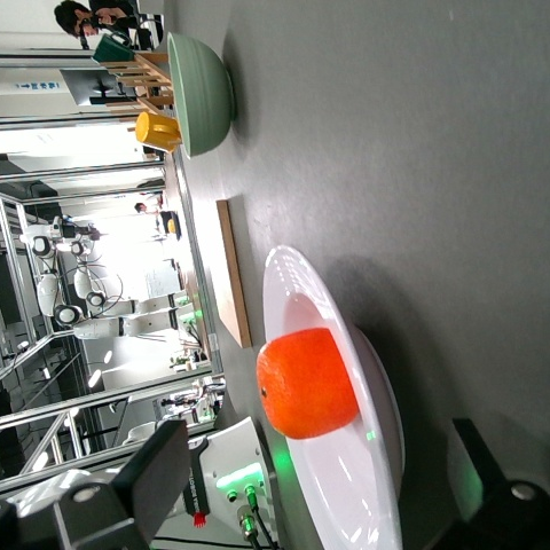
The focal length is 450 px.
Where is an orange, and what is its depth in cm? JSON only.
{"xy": [304, 383], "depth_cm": 25.4}
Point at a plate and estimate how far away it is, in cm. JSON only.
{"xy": [342, 476], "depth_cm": 30.5}
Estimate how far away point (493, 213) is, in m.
0.145
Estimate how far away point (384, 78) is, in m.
0.192
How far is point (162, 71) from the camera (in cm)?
96.8
